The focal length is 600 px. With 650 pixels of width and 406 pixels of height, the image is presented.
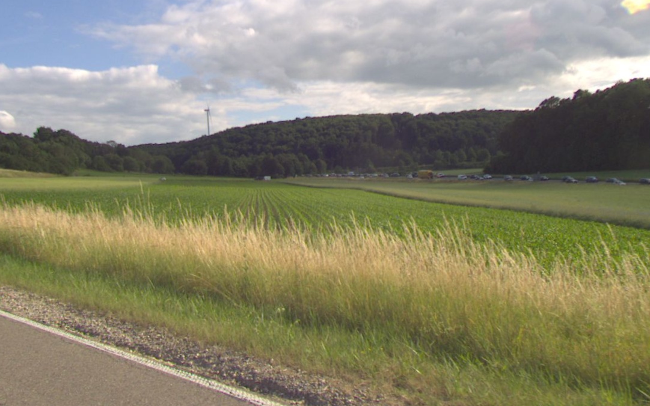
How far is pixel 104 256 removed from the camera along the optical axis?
9.88 m

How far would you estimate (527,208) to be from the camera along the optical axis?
6271 cm

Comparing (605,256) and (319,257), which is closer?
(319,257)

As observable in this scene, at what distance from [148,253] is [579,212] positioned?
5016 centimetres

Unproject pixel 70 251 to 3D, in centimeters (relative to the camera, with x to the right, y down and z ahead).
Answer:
(-467, 87, 1071)

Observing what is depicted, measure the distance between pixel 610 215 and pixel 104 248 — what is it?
4579 cm

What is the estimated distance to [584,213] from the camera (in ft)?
174

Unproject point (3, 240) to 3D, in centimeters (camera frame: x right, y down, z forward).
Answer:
(-667, 75, 1206)

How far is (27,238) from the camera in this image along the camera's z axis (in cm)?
1129

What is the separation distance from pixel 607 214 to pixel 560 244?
2638cm

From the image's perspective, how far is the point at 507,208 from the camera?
220ft

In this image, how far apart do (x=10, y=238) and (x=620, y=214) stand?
4785 cm

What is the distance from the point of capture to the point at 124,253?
30.8 feet

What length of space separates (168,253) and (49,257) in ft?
8.28

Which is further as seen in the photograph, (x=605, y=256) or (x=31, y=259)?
(x=605, y=256)

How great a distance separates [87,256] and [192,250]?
8.58 ft

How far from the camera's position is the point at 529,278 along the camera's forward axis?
18612mm

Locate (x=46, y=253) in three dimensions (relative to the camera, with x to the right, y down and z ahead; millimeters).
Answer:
(-5106, 888, 10701)

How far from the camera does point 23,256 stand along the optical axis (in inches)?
445

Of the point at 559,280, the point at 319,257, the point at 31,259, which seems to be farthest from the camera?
the point at 559,280

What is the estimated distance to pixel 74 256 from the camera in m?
10.1

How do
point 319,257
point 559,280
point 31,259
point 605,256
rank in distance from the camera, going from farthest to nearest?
point 605,256, point 559,280, point 31,259, point 319,257
